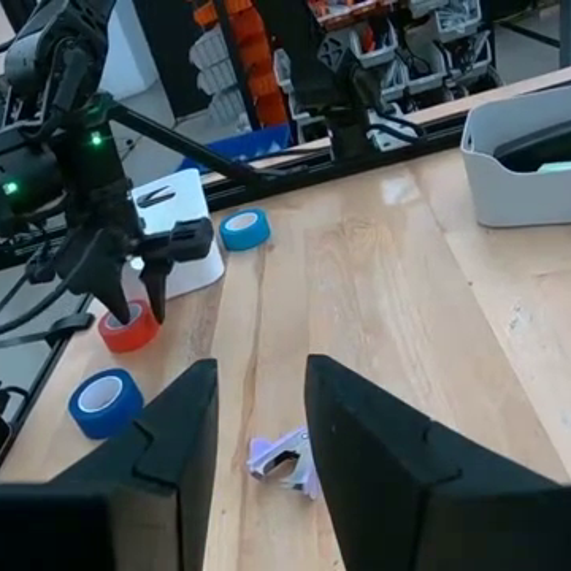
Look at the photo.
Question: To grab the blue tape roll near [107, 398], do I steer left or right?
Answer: left

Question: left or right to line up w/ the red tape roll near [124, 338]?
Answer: left

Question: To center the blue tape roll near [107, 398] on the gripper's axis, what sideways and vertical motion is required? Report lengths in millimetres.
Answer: 101 to the left, 190 down

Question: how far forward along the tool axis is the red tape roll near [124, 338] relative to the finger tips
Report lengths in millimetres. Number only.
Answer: 379

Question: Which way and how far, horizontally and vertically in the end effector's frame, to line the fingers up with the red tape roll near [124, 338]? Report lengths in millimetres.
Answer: 99 to the left, 178 down

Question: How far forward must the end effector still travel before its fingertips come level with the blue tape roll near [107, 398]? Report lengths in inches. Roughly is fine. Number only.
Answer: 11

